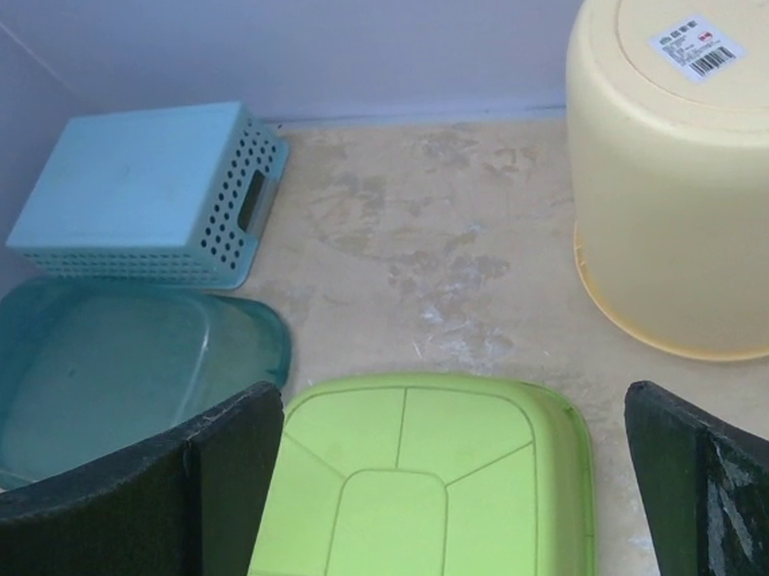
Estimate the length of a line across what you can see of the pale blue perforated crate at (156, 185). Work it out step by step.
Physical size ~ 28.8 cm
Edges: (38, 180), (273, 199)
Apparent size = sqrt((273 - 38)**2 + (199 - 180)**2) = 236 px
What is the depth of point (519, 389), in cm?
44.0
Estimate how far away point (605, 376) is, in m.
0.501
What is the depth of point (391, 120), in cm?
69.3
